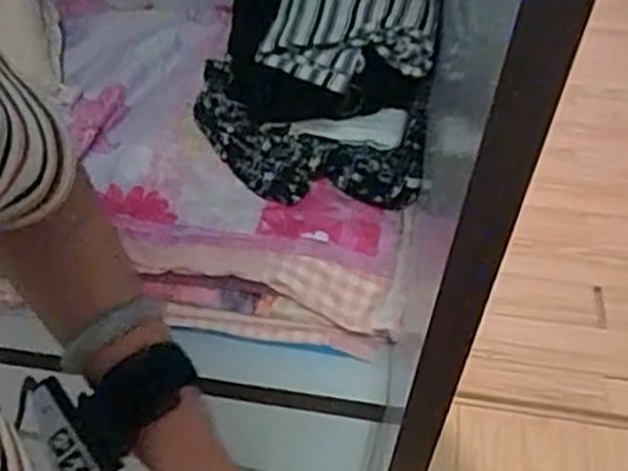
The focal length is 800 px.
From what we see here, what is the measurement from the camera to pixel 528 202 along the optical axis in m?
1.904

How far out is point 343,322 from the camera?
2.652 feet

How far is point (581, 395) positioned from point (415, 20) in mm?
1027

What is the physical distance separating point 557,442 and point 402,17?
3.283 feet

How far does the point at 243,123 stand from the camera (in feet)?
2.920

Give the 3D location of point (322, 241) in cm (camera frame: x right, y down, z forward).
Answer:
(0.6, 0.8, 83.9)

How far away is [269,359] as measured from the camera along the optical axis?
2.817ft

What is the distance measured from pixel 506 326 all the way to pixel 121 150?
41.61 inches

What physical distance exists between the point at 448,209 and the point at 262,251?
0.628ft

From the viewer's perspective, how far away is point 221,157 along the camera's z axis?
35.35 inches

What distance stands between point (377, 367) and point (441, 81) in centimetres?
29.5

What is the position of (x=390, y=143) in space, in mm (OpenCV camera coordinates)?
(76, -94, 879)

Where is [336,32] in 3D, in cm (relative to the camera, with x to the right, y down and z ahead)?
(1.8, -19.9, 83.9)

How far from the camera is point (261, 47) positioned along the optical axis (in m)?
0.866

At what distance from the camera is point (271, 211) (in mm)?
864

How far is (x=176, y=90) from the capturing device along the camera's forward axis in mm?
966

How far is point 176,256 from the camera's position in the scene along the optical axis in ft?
2.725

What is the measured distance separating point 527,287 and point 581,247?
162 millimetres
